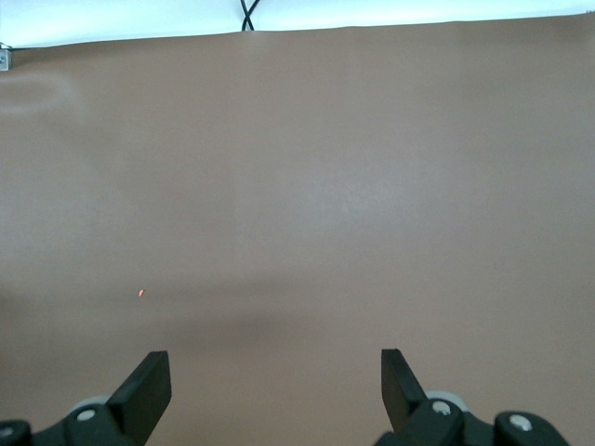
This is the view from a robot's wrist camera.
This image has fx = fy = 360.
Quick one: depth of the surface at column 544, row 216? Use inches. The surface at column 544, row 216 sits about 25.8 in away.
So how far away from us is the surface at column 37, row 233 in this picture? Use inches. It's 26.3 in away.
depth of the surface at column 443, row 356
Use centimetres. It's roughly 65.6 cm from the lens.
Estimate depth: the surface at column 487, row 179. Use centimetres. Roughly 65.9 cm from the viewpoint.
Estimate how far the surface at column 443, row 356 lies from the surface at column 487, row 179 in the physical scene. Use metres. Just about 0.335 m.
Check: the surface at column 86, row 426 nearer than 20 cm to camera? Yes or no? Yes.
